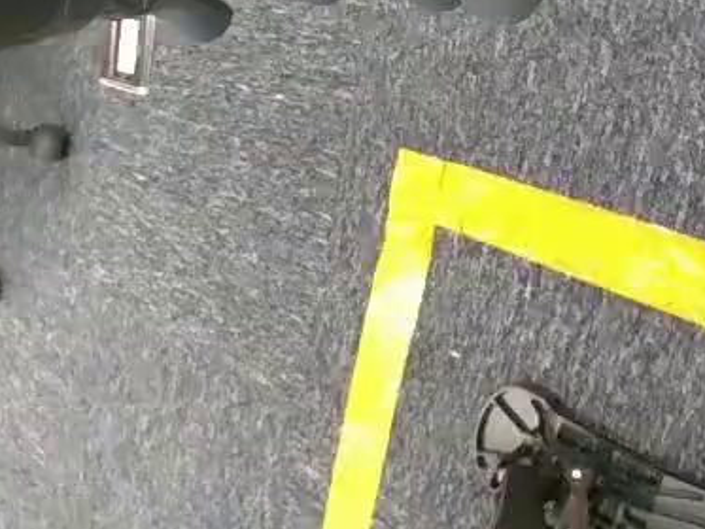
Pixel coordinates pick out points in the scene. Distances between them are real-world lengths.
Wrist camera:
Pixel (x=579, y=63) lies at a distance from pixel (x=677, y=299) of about 0.175 metres.
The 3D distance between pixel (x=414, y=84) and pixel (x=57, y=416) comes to 0.757 metres.
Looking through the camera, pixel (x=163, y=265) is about 0.925 metres away.
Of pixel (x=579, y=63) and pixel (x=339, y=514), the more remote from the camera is pixel (x=339, y=514).
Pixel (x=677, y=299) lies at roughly 0.542 metres from the camera.
